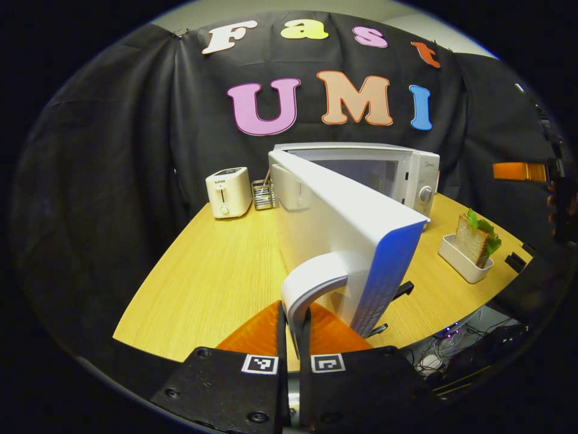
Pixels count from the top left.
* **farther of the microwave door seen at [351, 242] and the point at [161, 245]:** The point at [161, 245]
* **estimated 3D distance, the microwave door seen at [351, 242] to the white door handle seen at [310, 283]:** 36 mm
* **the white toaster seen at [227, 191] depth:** 572 mm
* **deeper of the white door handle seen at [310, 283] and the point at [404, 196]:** The point at [404, 196]
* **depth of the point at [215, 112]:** 667 mm
